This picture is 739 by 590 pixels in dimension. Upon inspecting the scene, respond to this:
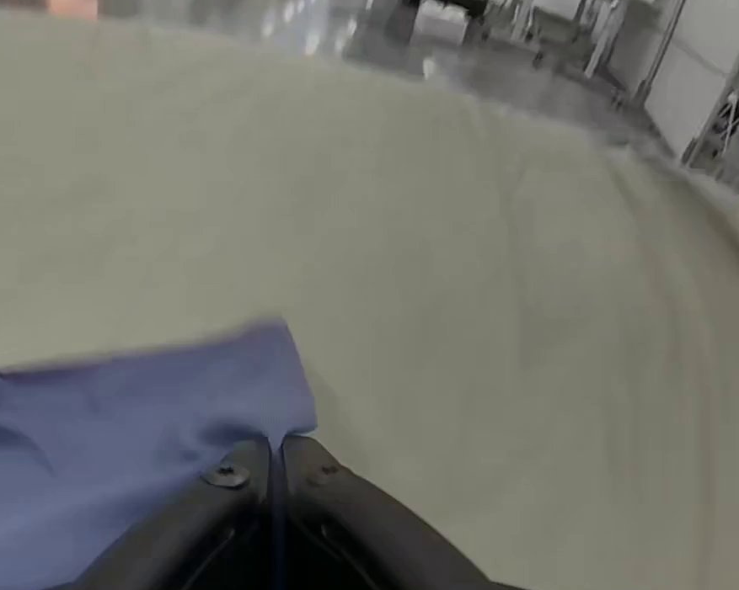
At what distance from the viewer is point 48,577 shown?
0.476ft

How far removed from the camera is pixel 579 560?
0.226 m

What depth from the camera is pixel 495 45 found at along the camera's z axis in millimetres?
3030

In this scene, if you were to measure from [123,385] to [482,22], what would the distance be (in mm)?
3687

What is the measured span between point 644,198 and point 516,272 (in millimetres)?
311

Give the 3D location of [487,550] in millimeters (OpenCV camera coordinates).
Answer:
(63, 130, 222)

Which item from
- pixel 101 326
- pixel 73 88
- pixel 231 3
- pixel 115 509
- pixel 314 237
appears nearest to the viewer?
pixel 115 509

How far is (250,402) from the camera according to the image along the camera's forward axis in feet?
0.772

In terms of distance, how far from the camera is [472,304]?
1.123 ft

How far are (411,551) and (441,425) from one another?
0.206 meters

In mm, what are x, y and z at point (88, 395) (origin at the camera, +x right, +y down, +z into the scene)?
(-140, 55, 212)

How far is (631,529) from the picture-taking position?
0.244 m

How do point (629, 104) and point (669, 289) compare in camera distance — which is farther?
point (629, 104)

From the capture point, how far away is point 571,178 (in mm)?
535

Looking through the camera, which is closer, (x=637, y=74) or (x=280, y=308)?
(x=280, y=308)

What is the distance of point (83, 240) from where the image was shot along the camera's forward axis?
0.284 m

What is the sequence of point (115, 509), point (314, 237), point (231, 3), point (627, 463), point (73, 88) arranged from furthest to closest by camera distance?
point (231, 3) > point (73, 88) > point (314, 237) > point (627, 463) > point (115, 509)

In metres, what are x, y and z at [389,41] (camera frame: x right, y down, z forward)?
(0.158, -1.462, 2.536)

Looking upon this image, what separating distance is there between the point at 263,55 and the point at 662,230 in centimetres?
56.4

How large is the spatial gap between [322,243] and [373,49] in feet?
7.843

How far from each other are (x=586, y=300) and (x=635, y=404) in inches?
3.99

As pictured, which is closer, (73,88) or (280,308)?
(280,308)

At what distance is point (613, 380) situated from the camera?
0.324 m
